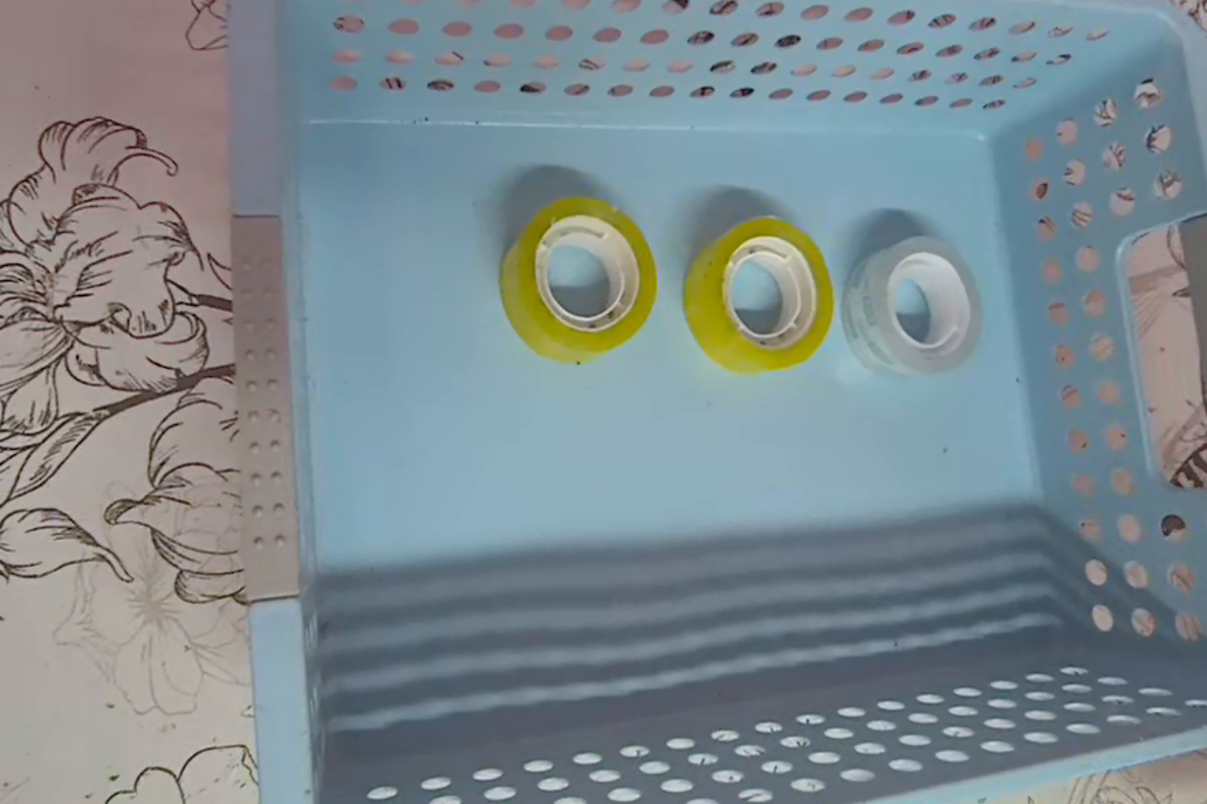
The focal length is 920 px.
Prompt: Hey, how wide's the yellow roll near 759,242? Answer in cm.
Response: 5 centimeters

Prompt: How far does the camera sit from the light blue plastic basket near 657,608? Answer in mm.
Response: 303 millimeters

